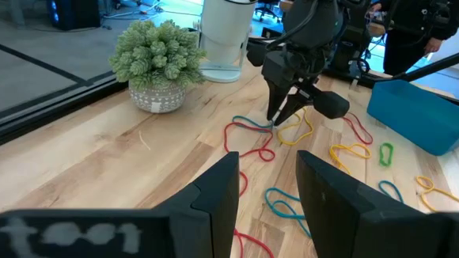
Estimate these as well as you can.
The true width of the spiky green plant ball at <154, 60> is 9.0 centimeters.
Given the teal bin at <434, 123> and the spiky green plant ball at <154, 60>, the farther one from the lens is the teal bin.
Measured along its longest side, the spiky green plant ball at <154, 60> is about 14.1 centimeters.
